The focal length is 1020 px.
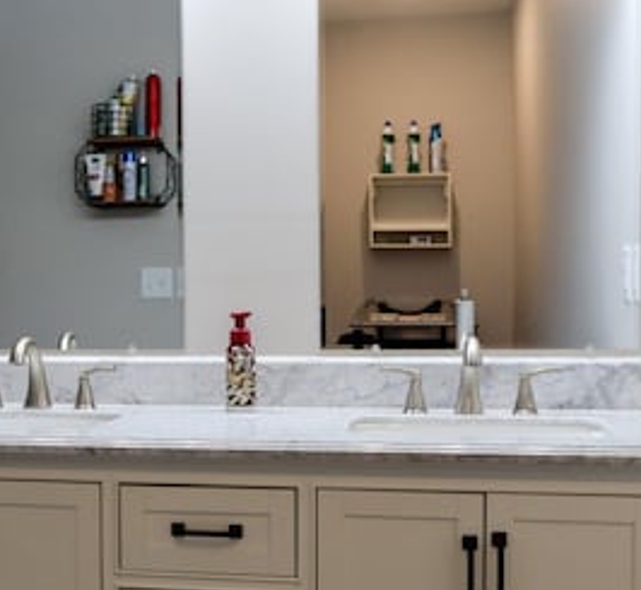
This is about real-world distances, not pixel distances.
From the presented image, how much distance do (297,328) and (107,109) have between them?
0.61 m

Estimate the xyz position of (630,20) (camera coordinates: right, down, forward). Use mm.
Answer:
(587, -522, 2050)

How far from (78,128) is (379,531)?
1116 millimetres

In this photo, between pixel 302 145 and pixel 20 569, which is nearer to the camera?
pixel 20 569

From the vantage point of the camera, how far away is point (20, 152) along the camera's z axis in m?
2.17

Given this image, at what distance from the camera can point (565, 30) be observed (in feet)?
6.85

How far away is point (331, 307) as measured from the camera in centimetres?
209

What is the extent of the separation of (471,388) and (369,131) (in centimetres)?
55

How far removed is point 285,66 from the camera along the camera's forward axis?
2.10 meters

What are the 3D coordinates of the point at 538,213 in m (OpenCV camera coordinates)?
(0.42, -0.16, 2.06)

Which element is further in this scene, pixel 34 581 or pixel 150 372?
pixel 150 372

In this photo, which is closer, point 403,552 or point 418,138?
point 403,552

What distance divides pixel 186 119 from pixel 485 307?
2.37 feet

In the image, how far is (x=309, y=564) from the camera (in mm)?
1550

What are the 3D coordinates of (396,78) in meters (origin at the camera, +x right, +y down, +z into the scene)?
(0.15, -0.43, 2.09)

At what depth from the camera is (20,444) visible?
158 centimetres

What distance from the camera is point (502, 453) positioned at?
151 centimetres

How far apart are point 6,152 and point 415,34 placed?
0.89 metres

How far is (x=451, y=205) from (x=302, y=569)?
85 cm

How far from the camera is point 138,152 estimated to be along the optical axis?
213 cm

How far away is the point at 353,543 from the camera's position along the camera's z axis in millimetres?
1547
